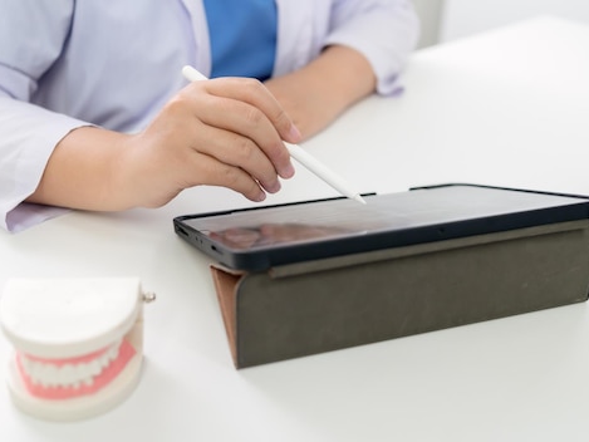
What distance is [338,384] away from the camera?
39 cm

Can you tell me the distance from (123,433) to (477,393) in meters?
0.17

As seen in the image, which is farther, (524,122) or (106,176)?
(524,122)

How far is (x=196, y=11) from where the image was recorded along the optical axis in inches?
26.8

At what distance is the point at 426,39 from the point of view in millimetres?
2045

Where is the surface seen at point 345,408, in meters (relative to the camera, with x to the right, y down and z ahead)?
(0.02, 0.09, 0.38)

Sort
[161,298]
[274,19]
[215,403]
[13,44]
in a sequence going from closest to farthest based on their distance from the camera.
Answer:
[215,403] → [161,298] → [13,44] → [274,19]

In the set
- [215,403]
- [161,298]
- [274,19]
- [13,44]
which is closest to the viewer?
[215,403]

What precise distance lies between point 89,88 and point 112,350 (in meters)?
0.37

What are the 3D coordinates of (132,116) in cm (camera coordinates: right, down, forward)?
(-14, -9, 70)

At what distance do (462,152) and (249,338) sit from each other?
1.20 ft

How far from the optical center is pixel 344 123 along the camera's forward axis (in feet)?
2.48

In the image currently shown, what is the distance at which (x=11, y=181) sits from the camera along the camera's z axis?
21.3 inches

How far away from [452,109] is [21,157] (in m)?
0.43

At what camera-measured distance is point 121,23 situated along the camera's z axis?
0.65 m

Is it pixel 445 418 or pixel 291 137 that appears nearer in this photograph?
pixel 445 418

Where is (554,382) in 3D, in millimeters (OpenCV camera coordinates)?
(134, 83, 409)

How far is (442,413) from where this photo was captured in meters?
0.38

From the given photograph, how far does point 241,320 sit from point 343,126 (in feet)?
1.30

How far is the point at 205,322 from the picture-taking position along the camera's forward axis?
437 mm

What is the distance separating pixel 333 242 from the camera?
0.39 metres

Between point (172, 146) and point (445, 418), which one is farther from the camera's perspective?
point (172, 146)

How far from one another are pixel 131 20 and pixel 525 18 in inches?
51.1
